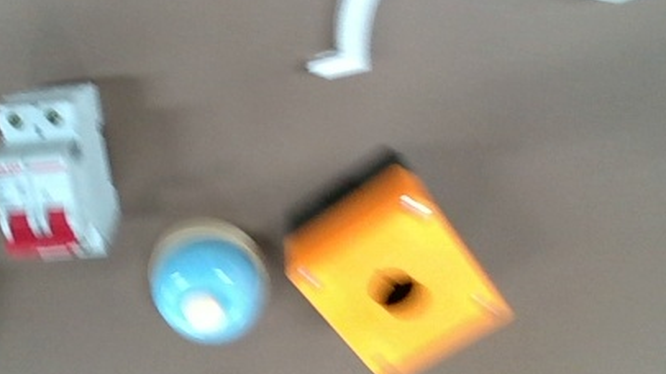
To bring the whole orange box at x=396, y=271 over to the breaker, does the robot need to move it down or up in the image?
up
Looking from the breaker in the image, is the pale blue round button up or down?
down
The breaker stays where it is. Does the whole orange box at x=396, y=271 need to be moved left or right to reach it?
left
Is the pale blue round button narrower than 6.3 in or not?
yes
Horizontally in the photo, is the path from the whole orange box at x=396, y=271 to the pale blue round button to the right or to the left?
left
